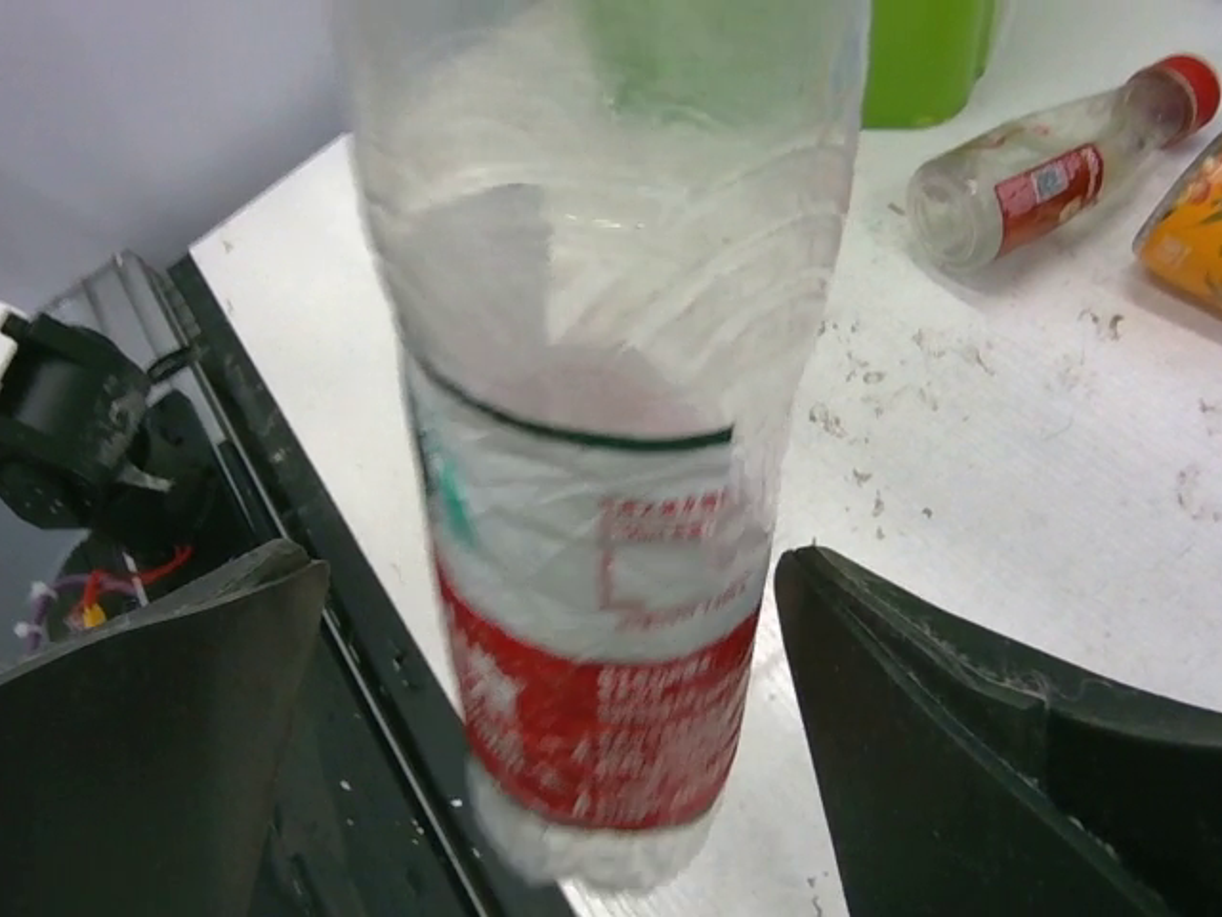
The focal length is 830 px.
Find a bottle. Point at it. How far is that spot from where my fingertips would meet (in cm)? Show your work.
Where the fingertips would meet: pixel (546, 559), depth ≈ 14.9 cm
Bottle: pixel (1043, 167), depth ≈ 37.0 cm
Forward = object depth - fingertip depth = 37.0 - 14.9 = 22.1 cm
Right of the fingertips ≈ 21.9 cm
Down from the fingertips ≈ -14.9 cm
Distance = √(forward² + right² + down²) = √(22.1² + 21.9² + (-14.9)²) = 34.5 cm
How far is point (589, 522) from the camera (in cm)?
9.6
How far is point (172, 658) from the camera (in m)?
0.094
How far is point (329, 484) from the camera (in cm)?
48.5
